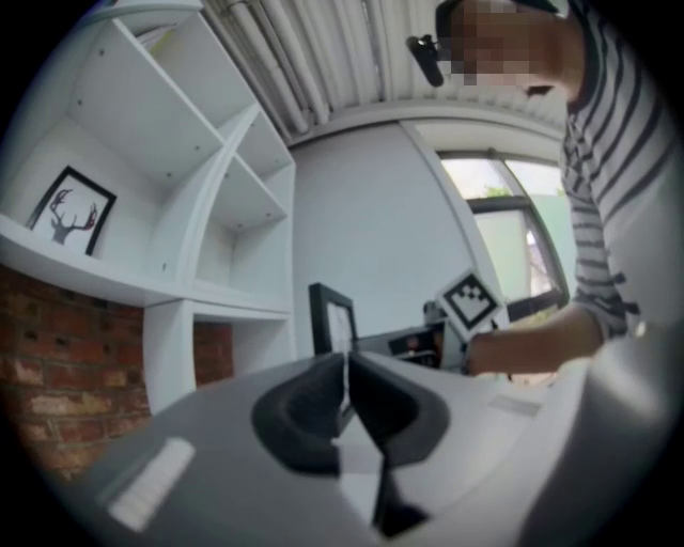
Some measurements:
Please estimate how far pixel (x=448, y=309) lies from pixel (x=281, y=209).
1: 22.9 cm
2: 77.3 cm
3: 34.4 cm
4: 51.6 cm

4: 51.6 cm

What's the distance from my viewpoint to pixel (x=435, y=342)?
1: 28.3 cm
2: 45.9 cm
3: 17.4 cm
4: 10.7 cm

3: 17.4 cm

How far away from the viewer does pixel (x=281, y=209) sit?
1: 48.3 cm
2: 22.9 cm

1: 48.3 cm

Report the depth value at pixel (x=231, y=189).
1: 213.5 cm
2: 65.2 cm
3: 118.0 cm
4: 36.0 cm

4: 36.0 cm

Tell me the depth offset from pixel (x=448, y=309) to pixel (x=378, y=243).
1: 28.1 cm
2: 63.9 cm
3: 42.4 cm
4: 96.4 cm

2: 63.9 cm

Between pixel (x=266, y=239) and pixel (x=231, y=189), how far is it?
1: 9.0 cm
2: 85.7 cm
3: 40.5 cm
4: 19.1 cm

4: 19.1 cm

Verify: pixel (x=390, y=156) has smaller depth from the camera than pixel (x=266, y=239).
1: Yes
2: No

2: No

